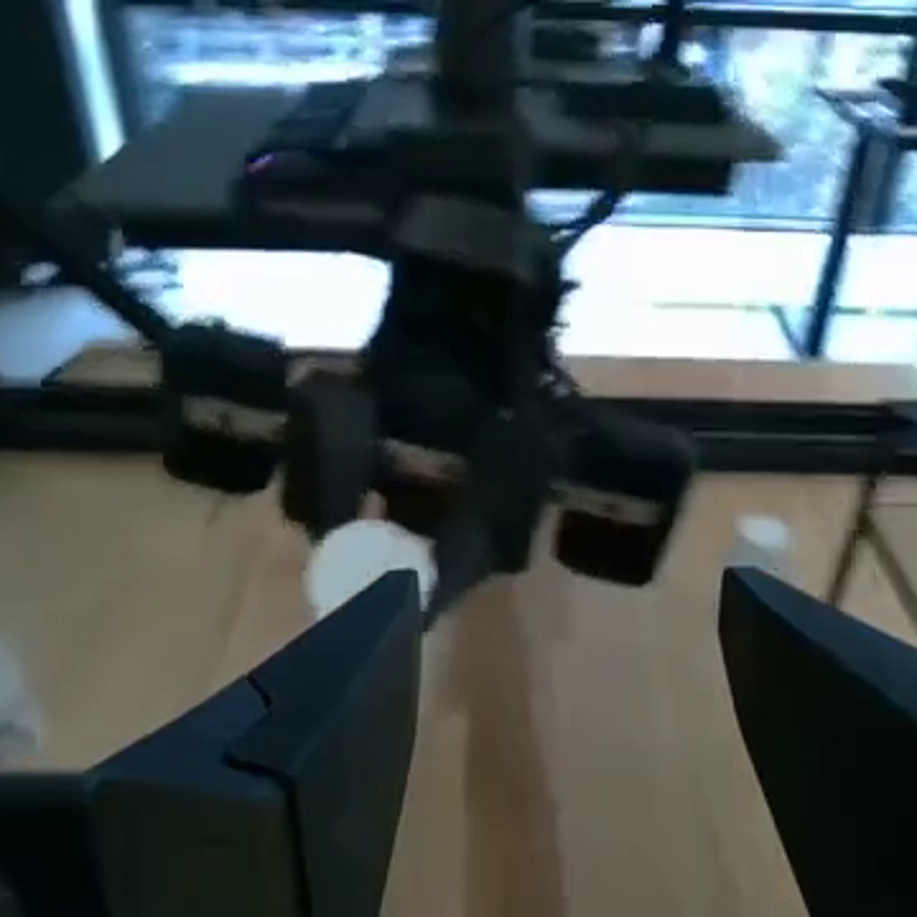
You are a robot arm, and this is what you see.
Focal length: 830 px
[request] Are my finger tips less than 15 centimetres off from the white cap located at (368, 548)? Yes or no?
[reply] Yes.
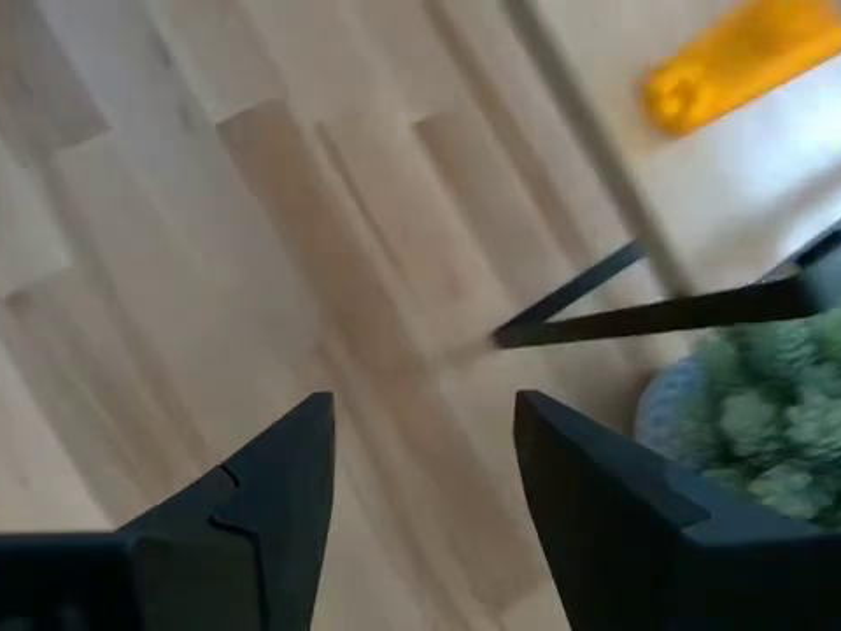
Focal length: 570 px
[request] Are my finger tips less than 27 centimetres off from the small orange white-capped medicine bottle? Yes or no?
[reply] Yes.
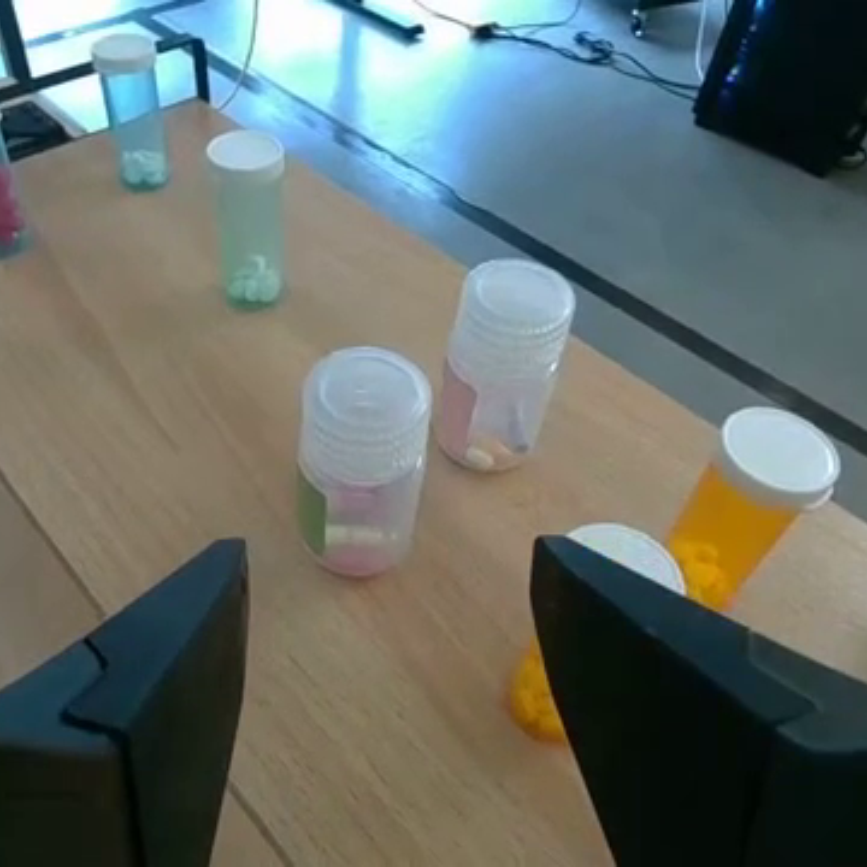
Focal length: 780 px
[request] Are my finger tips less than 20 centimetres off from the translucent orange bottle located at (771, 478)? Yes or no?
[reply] Yes.
